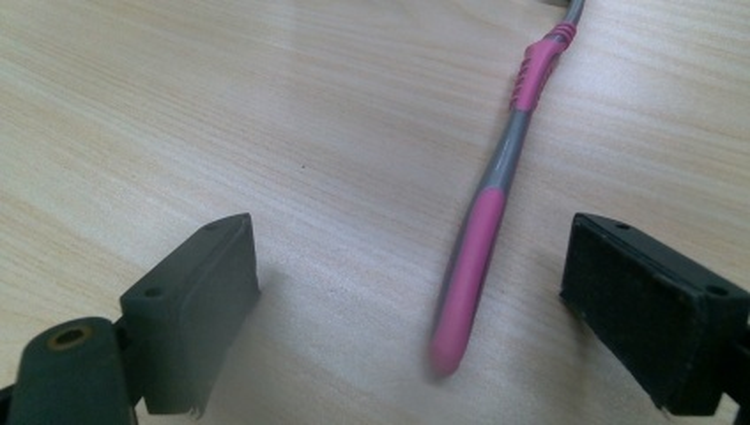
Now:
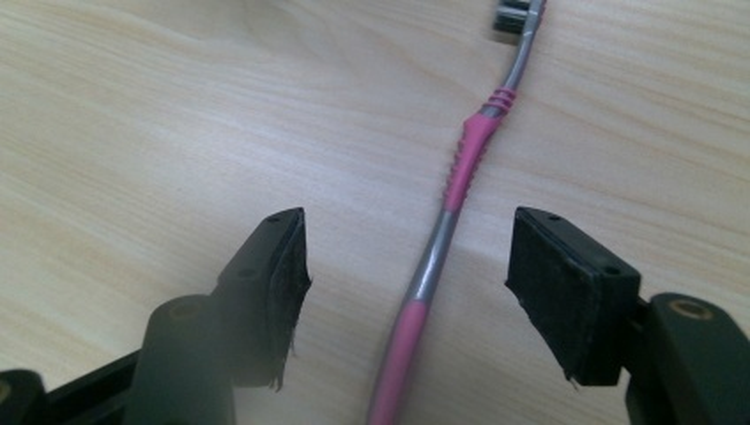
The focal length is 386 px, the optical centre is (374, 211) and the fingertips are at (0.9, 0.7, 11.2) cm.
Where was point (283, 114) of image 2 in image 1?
[344, 43]
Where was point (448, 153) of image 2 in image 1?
[508, 80]
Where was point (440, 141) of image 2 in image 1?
[499, 71]
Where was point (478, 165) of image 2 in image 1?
[543, 89]
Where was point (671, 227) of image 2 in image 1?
out of view
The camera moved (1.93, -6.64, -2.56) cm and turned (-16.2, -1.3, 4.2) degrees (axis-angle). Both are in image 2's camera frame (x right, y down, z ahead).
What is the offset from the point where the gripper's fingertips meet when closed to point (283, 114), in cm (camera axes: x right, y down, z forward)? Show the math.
Same point in image 1: (344, 43)
Lens distortion: small
Corrected for the turn = (344, 43) rotated by (16.2, 1.3, -4.2) degrees = (329, -106)
Parallax in y = -106 − 114 = -220 px
Pixels from centre = -106 − 211 = -317 px
Depth = (focal length × move down − pixels from centre × move ahead) ÷ parallax = (386 × (-6.64) − (-317) × (-2.56)) ÷ (-220) = (-2563.04 − 811.52) ÷ (-220) = -3374.56 ÷ (-220) = 15.3 cm
Right of the camera = (x − centre x) × depth ÷ focal length = (283 − 374) × 15.3 ÷ 386 = -3.6 cm
Down from the camera = (y − centre y) × depth ÷ focal length = (114 − 211) × 15.3 ÷ 386 = -3.8 cm
From the fingertips = (right, down, depth) − fingertips = (-3.6, -3.8, 15.3) − (0.9, 0.7, 11.2) = (-4.5, -4.5, 4.1) cm
Between the fingers? no
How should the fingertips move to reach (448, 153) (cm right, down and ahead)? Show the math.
Same point in image 1: (508, 80)
Lens distortion: small
Corrected for the turn = (508, 80) rotated by (16.2, 1.3, -4.2) degrees = (524, -73)
Parallax in y = -73 − 153 = -226 px
Pixels from centre = -73 − 211 = -284 px
Depth = (focal length × move down − pixels from centre × move ahead) ÷ parallax = (386 × (-6.64) − (-284) × (-2.56)) ÷ (-226) = (-2563.04 − 727.04) ÷ (-226) = -3290.08 ÷ (-226) = 14.6 cm
Right of the camera = (x − centre x) × depth ÷ focal length = (448 − 374) × 14.6 ÷ 386 = 2.8 cm
Down from the camera = (y − centre y) × depth ÷ focal length = (153 − 211) × 14.6 ÷ 386 = -2.2 cm
From the fingertips = (right, down, depth) − fingertips = (2.8, -2.2, 14.6) − (0.9, 0.7, 11.2) = (1.9, -2.9, 3.4) cm
Between the fingers? no
